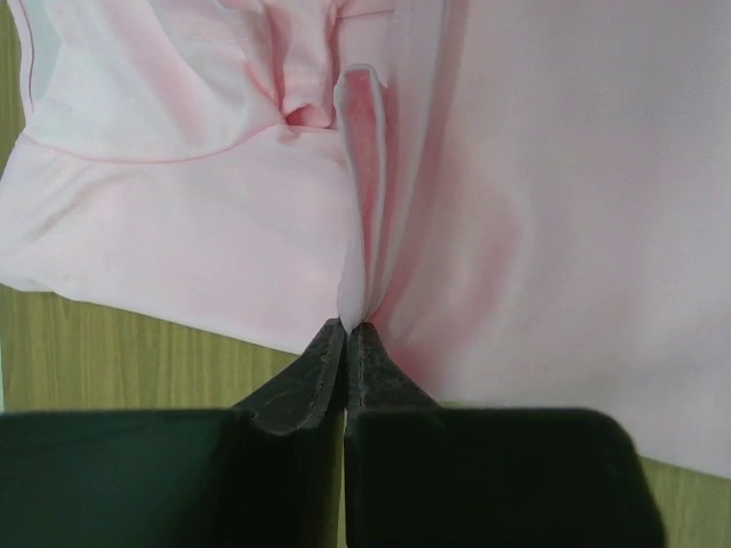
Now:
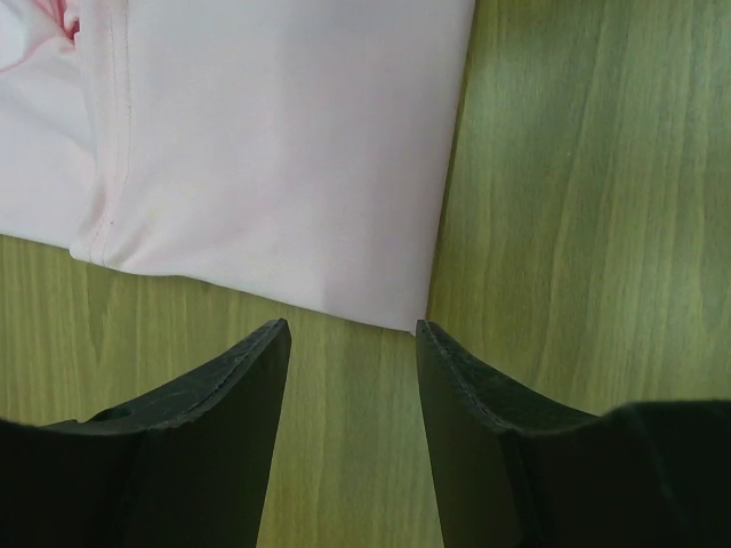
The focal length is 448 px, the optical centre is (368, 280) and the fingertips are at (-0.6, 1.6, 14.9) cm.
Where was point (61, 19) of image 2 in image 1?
[280, 106]
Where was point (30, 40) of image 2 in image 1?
[247, 126]
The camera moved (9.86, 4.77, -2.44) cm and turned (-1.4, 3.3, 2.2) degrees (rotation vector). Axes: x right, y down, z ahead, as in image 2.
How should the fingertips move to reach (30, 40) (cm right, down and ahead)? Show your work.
Same point in image 1: (247, 126)
Lens distortion: small
With the camera's turn undone = (247, 126) rotated by (1.4, -3.3, -2.2) degrees = (211, 116)
Shift in x = 211 - 30 = 181 px
Pixels from centre = 211 - 368 = -157 px
Depth = (focal length * move right - pixels from centre * move ahead) / shift = (448 * 9.86 - (-157) * (-2.44)) / 181 = (4417.28 - 383.08) / 181 = 4034.2 / 181 = 22.3 cm
Right of the camera ~ -17.0 cm
Down from the camera ~ -12.1 cm
Offset = (right, down, depth) - fingertips = (-17.0, -12.1, 22.3) - (-0.6, 1.6, 14.9) = (-16.4, -13.7, 7.4) cm
Would the fingertips close on that exact spot? no
